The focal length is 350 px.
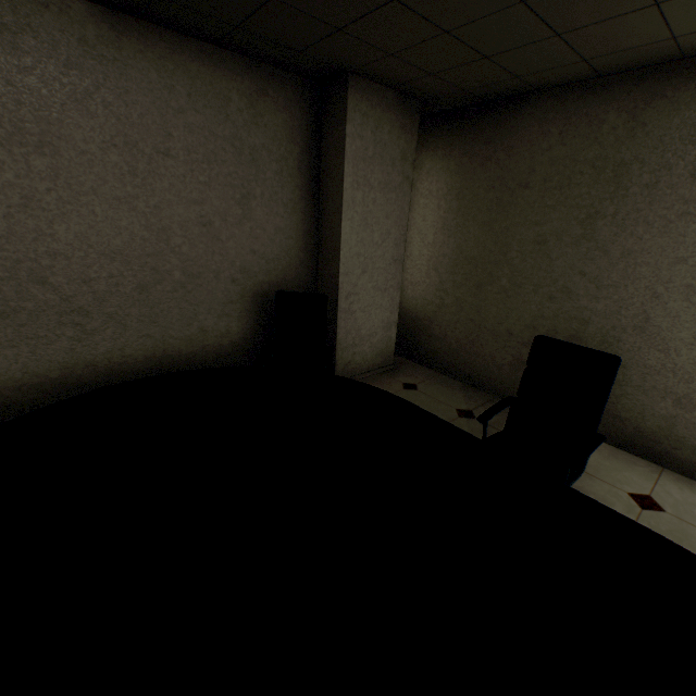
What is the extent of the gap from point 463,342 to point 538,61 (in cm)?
262

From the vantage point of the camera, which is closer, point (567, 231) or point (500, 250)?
point (567, 231)

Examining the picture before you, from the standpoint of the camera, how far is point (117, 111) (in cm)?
241

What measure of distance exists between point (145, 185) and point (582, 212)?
363cm

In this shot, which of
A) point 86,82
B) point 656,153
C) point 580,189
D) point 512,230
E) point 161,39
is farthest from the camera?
point 512,230

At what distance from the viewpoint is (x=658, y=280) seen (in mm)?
2762

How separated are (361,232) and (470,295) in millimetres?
1468

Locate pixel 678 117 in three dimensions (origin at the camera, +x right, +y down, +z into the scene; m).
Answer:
(2.39, -1.67, 2.52)

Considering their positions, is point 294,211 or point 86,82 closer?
point 86,82

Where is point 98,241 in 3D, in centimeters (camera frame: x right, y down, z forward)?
(-183, -78, 256)

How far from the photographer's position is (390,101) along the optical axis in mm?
3361

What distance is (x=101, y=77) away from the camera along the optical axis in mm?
2312

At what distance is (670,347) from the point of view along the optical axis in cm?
278

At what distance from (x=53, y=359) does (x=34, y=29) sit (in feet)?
6.80

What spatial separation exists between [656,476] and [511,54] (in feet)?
11.3

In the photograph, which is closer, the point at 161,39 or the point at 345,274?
the point at 161,39

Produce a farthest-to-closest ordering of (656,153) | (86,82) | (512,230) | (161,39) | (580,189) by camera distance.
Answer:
1. (512,230)
2. (580,189)
3. (656,153)
4. (161,39)
5. (86,82)

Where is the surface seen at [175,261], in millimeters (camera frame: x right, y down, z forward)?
(-1451, -728, 2930)

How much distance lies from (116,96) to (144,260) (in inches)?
43.3

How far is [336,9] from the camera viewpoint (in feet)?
6.89

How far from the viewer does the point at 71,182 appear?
2.37 meters

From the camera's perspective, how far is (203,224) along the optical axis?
2.99m

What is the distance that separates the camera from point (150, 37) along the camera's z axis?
7.90ft
